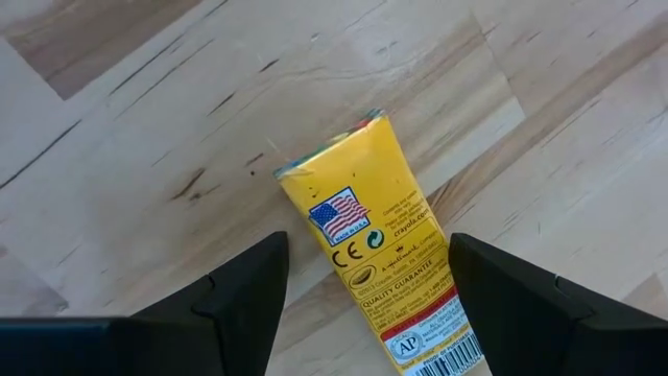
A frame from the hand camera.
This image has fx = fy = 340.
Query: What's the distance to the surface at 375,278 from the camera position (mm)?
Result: 95
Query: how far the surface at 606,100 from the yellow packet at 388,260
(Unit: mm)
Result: 95
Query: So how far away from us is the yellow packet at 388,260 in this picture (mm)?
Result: 95
